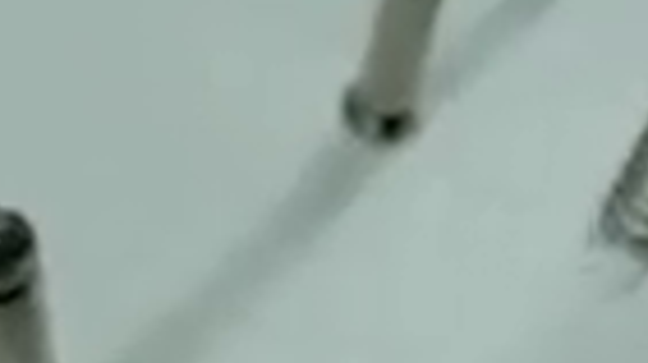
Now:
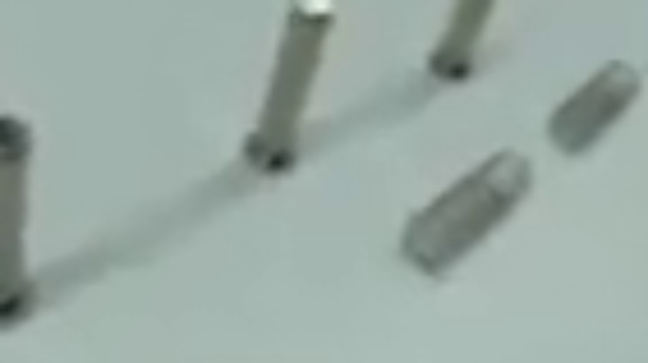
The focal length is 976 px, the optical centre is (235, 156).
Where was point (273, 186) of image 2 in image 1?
[390, 165]
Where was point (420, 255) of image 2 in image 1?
[632, 235]
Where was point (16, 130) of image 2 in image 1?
out of view
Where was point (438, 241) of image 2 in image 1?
out of view
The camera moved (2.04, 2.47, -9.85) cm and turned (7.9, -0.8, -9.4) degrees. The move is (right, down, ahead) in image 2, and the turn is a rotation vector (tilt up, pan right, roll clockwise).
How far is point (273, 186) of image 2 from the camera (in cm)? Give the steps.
Same point in image 1: (390, 165)
Lens distortion: small
Corrected for the turn = (390, 165) rotated by (-7.9, 0.8, 9.4) degrees = (391, 327)
Shift in y = 327 − 186 = 141 px
Pixels from centre = 327 − 156 = 171 px
Depth = (focal length × move down − pixels from centre × move ahead) / shift = (976 × 2.47 − 171 × (-9.85)) / 141 = (2410.72 − (-1684.35)) / 141 = 4095.07 / 141 = 29.0 cm
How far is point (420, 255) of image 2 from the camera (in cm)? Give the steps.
Same point in image 1: (632, 235)
Lens distortion: too large to triangulate
Depth ≈ 27.7 cm
